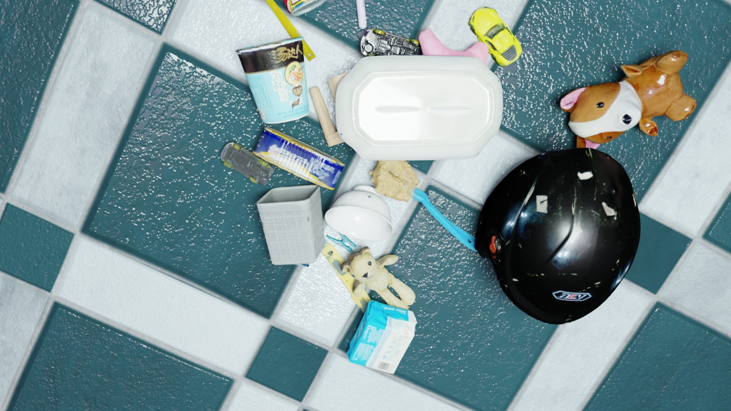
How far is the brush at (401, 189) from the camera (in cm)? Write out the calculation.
Edge pixels: (370, 173), (474, 237)
True size parallel to the image plane ≈ 21.2 cm
Apparent size = sqrt((474 - 370)^2 + (237 - 173)^2) = 122 px
Focal length ≈ 520 px
Depth = focal length * true size / apparent size = 520 * 21.2 / 122 = 90.4 cm
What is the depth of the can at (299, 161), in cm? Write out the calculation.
Edge pixels: (258, 139), (339, 178)
True size parallel to the image plane ≈ 14.8 cm
Apparent size = sqrt((339 - 258)^2 + (178 - 139)^2) = 90 px
Depth = focal length * true size / apparent size = 520 * 14.8 / 90 = 85.5 cm
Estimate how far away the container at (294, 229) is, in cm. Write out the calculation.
Edge pixels: (291, 186), (291, 264)
True size parallel to the image plane ≈ 13.2 cm
Apparent size = 264 - 186 = 78 px
Depth = focal length * true size / apparent size = 520 * 13.2 / 78 = 88.0 cm
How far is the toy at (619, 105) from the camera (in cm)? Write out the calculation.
Edge pixels: (560, 99), (685, 62)
True size parallel to the image plane ≈ 21.4 cm
Apparent size = sqrt((685 - 560)^2 + (99 - 62)^2) = 130 px
Depth = focal length * true size / apparent size = 520 * 21.4 / 130 = 85.6 cm
